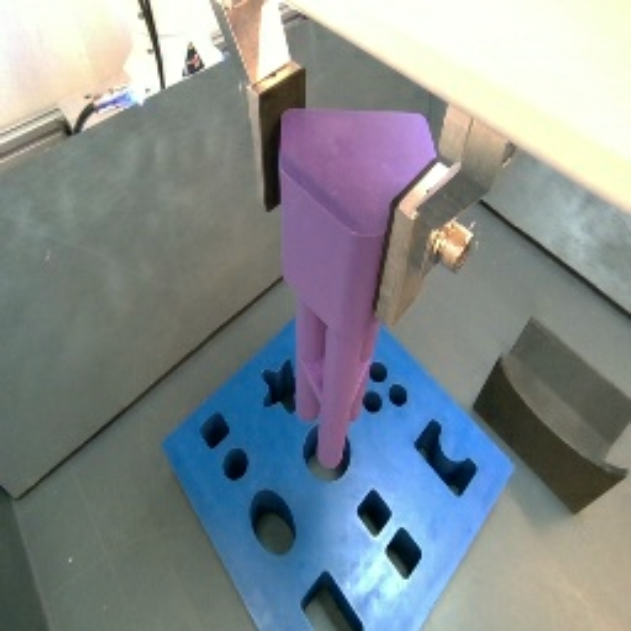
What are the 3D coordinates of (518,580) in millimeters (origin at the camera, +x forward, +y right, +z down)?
(345, 190, 178)

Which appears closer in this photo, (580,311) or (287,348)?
(287,348)

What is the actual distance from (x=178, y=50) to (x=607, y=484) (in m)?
0.623

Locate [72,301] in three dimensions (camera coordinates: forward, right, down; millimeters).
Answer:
(329, -202, -11)

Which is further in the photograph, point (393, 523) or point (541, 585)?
point (541, 585)

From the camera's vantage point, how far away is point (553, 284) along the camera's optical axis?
1.682 feet

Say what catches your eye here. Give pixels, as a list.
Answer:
- white housing [491, 62]
- round silver screw [454, 237]

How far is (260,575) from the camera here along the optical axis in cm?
30.0

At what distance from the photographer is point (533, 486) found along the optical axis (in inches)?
15.13

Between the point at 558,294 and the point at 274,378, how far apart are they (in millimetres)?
387

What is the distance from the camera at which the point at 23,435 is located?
0.355m

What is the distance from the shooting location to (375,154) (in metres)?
0.145

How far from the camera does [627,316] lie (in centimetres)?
48.9

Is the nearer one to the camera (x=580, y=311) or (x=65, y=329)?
(x=65, y=329)

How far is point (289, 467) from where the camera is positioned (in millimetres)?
341

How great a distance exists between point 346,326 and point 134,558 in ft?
0.993

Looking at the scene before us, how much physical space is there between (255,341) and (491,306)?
30.3 cm

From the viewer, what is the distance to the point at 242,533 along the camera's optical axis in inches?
12.39
